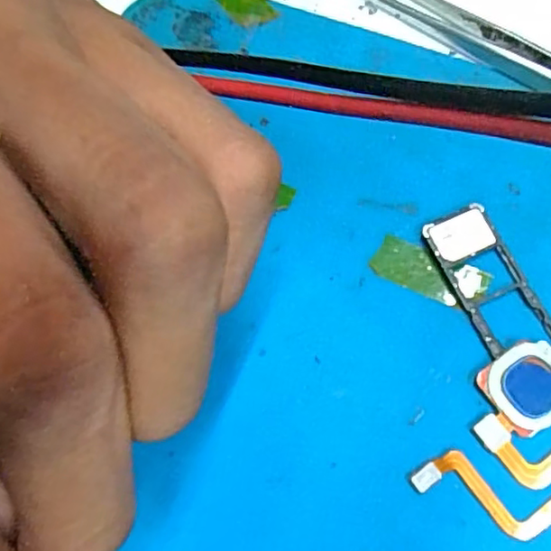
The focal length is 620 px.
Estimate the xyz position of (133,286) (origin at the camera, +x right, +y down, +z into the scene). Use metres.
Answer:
(-0.014, 0.001, 0.064)

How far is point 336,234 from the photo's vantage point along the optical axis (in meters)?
0.14

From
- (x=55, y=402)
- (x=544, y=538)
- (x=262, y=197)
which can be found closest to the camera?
(x=55, y=402)

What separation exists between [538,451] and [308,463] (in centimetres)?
4.4

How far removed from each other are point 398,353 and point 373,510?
3.1 centimetres

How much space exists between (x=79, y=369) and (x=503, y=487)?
85 mm

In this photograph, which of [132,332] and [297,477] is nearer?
[132,332]

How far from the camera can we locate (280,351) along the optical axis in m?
0.13

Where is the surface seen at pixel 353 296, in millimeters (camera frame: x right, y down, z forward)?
(17, 5, 131)

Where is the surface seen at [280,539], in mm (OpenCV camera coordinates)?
(1, 49, 114)

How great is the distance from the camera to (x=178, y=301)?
6.7 centimetres

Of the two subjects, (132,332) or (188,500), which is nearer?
(132,332)

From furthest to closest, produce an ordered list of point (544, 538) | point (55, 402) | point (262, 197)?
1. point (544, 538)
2. point (262, 197)
3. point (55, 402)

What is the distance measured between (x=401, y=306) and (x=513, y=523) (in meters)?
0.05

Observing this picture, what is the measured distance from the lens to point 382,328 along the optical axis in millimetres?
128

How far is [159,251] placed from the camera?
62 mm

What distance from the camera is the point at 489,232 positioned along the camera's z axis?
0.13m

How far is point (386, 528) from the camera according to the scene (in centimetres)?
11.3

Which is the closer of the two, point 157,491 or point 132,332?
point 132,332

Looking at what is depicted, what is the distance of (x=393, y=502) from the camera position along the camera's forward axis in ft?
0.38

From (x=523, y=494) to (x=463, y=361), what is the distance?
1.06 inches

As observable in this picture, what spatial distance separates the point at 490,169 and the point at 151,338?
0.10 metres

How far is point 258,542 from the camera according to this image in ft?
0.38
